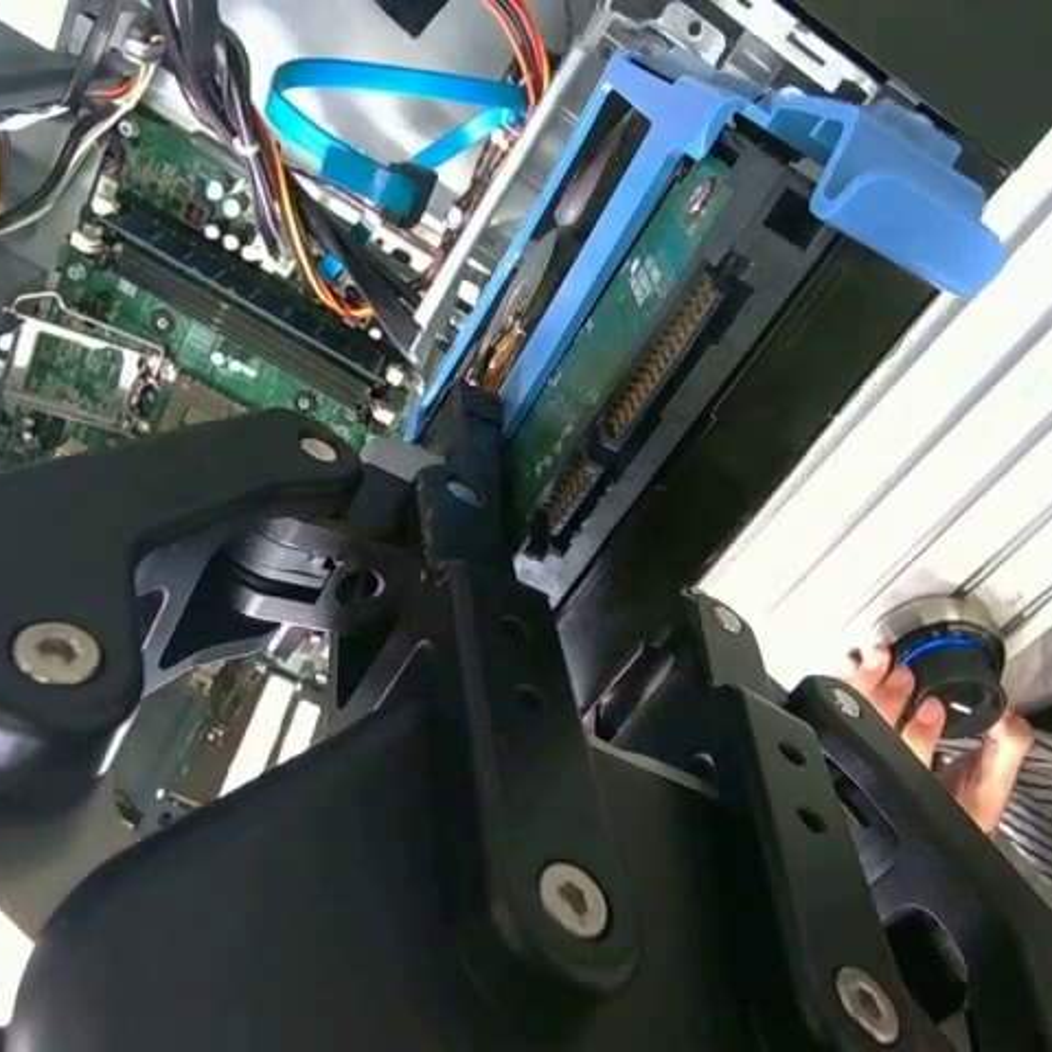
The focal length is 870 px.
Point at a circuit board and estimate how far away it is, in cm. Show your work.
Pixel: (605, 378)
Edge pixels: (521, 512), (729, 190)
Size in pixels = √((729 - 521)² + (512 - 190)²) = 383 px
Actual size ≈ 5.3 cm
Depth = focal length × actual size / size in pixels = 870 × 5.3 / 383 = 12.0 cm
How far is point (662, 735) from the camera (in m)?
0.11
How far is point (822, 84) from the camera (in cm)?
20.6
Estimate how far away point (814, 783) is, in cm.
8.9
